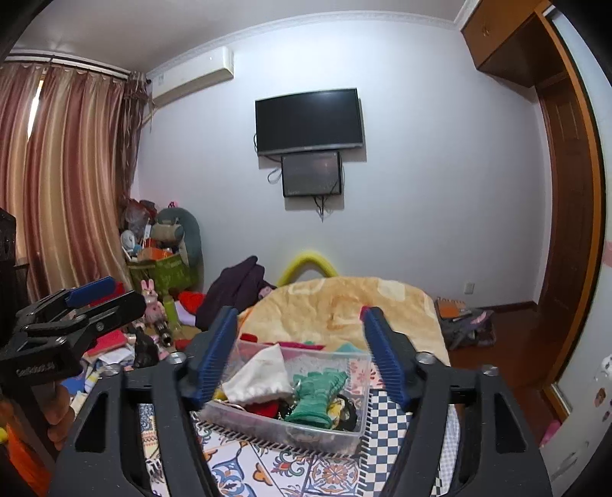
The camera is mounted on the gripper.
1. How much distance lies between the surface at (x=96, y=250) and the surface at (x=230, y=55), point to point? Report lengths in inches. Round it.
75 in
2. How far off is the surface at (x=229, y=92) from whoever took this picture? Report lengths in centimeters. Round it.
152 cm
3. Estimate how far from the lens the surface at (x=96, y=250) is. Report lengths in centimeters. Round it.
135 cm
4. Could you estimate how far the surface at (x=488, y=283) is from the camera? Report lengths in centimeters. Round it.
145 cm
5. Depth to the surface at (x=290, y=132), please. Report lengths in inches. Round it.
57 in
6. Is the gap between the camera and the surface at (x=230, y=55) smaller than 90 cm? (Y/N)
N
